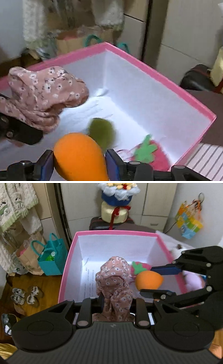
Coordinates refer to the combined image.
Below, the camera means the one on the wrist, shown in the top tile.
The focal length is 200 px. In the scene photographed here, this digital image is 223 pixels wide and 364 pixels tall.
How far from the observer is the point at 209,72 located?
30.40 inches

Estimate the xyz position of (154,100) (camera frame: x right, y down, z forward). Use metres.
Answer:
(0.063, 0.015, 0.291)

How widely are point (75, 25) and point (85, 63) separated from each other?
123.0cm

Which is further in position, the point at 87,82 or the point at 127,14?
the point at 127,14

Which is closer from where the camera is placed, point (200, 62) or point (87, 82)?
point (87, 82)

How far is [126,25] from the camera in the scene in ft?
3.983

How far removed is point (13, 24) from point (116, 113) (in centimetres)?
135.4

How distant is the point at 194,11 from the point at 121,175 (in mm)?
884

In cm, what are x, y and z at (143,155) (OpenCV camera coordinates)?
(4.3, 8.3, 25.6)

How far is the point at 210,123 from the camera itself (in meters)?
0.218

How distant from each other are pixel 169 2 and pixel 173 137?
30.11 inches

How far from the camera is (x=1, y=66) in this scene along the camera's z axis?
1.452m

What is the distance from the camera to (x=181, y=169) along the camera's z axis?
0.090 metres

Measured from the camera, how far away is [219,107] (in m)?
0.419

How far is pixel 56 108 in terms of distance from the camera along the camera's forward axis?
170mm

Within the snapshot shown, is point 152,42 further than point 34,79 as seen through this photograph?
Yes

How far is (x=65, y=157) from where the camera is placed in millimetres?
124
